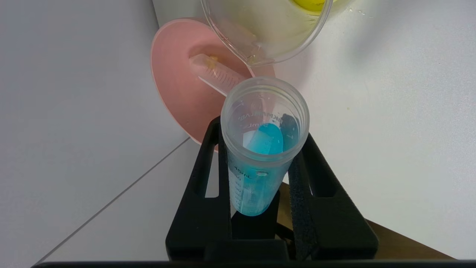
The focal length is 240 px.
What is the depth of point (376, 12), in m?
0.19
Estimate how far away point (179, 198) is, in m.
0.51
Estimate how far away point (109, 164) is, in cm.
33.8
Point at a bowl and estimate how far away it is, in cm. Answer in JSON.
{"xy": [174, 82], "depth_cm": 29.7}
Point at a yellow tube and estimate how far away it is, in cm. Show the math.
Pixel: (219, 75)
Opposite edges: (207, 83), (221, 63)
Size in pixels = sqrt((221 - 207)**2 + (83 - 63)**2) = 24 px
Physical size ~ 2.8 cm
Depth = focal length * physical size / size in pixels = 240 * 2.8 / 24 = 28.0 cm
